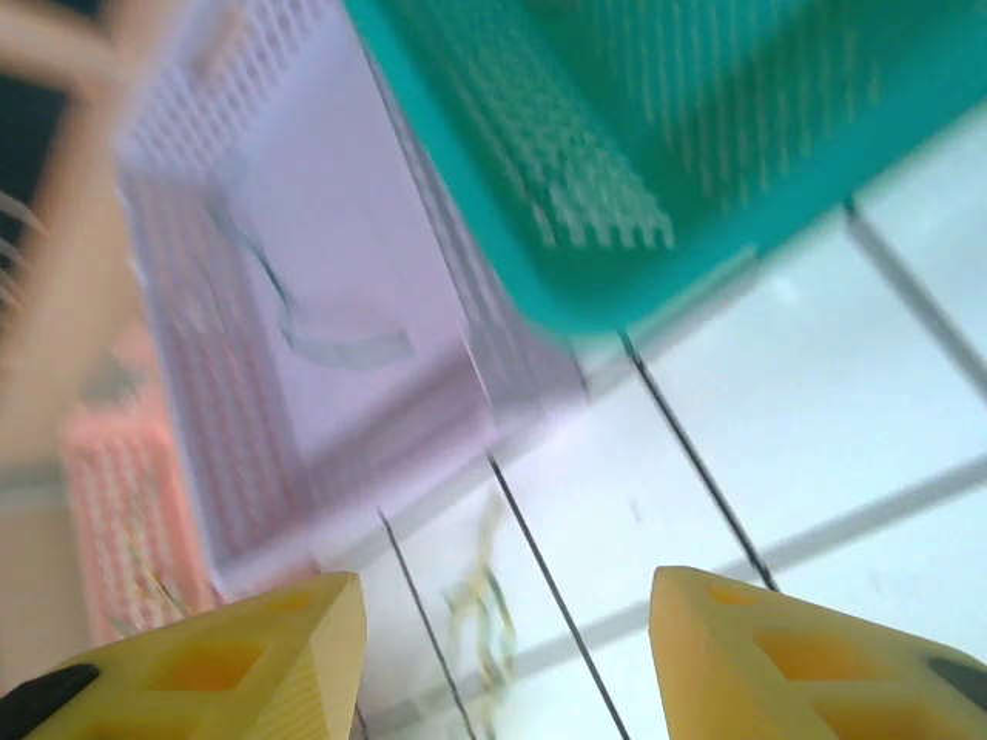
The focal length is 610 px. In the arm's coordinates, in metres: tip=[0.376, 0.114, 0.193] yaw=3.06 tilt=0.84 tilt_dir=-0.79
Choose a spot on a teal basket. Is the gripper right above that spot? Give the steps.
Teal basket: at (625, 147)
Spot straight below the gripper: (812, 476)
Offset right in the picture: about -0.067 m
Offset up in the picture: about 0.142 m
Picture right, in the arm's axes = (cos(yaw), sin(yaw)) = (cos(3.06), sin(3.06)) = (-0.997, 0.082)
Picture up, in the arm's axes = (-sin(yaw), cos(yaw)) = (-0.082, -0.997)
Move = offset right * picture right + offset up * picture up = -0.067 * (-0.997, 0.082) + 0.142 * (-0.082, -0.997) = (0.055, -0.147) m
New position = tip + move = (0.376, 0.114) + (0.055, -0.147) = (0.431, -0.033) m
Distance to move = sqrt(0.055^2 + (-0.147)^2) = 0.157 m
Lined up (within 0.02 m)? 0.157 >= 0.02, so no
